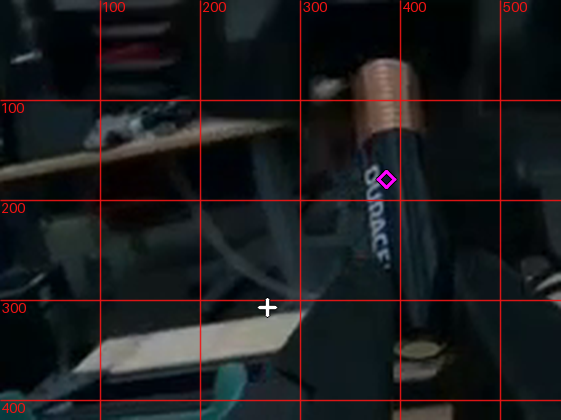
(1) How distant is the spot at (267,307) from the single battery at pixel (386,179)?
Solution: 294 centimeters
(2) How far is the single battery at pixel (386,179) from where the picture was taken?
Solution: 11 centimeters
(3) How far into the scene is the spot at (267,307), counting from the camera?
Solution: 303 centimeters
